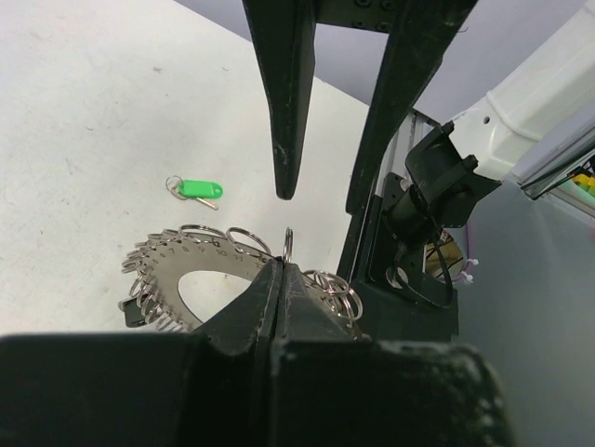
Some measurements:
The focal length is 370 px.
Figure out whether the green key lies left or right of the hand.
Left.
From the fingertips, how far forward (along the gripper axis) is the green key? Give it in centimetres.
19.9 cm.
